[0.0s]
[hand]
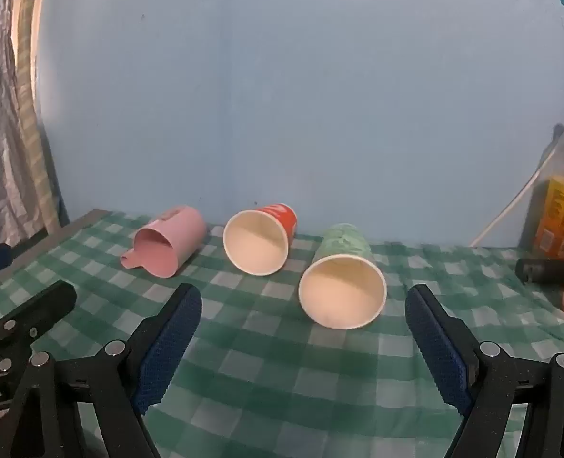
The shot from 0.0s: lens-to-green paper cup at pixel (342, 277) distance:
34.0cm
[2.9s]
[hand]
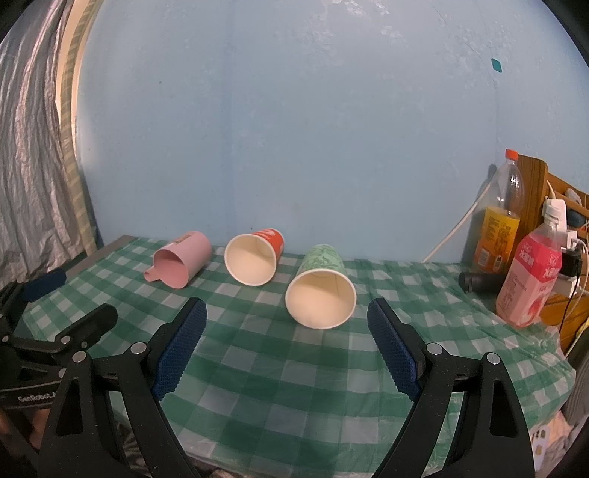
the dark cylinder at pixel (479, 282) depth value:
32.1cm
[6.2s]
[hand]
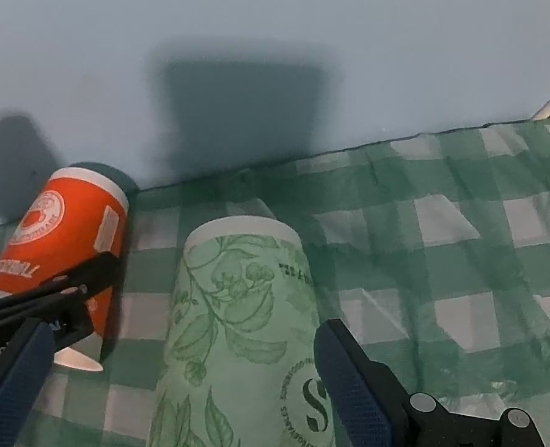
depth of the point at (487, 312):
17.3cm
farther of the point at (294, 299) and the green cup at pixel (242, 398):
the point at (294, 299)
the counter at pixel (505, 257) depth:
18.2cm
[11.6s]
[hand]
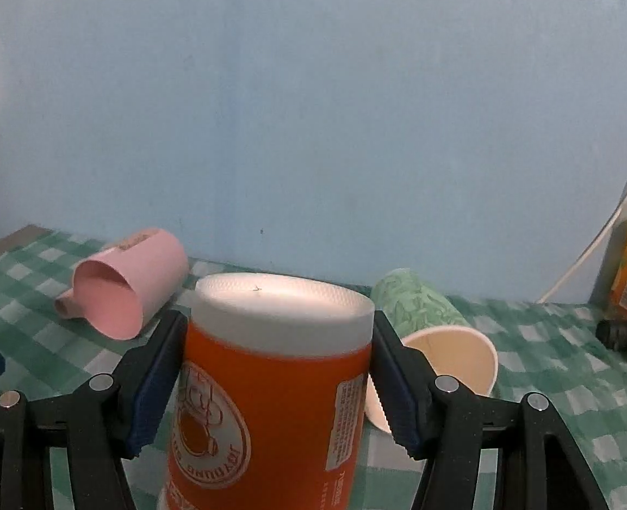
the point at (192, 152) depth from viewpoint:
34.5cm
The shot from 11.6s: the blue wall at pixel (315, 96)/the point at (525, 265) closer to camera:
the blue wall at pixel (315, 96)
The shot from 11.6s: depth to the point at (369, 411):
18.9cm
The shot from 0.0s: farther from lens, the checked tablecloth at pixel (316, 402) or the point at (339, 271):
the point at (339, 271)
